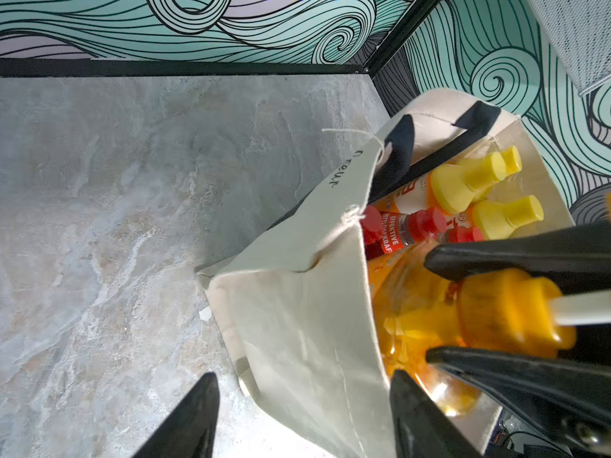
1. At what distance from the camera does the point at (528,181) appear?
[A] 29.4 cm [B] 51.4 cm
[A] 29.4 cm
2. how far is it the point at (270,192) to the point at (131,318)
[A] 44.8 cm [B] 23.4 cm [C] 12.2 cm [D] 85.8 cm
[B] 23.4 cm
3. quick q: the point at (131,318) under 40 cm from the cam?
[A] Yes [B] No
[A] Yes
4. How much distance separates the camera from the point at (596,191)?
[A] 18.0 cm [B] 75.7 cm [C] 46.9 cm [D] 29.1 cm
[C] 46.9 cm
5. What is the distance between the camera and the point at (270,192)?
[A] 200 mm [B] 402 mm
[B] 402 mm
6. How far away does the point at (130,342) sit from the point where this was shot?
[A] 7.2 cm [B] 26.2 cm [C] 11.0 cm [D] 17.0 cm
[B] 26.2 cm
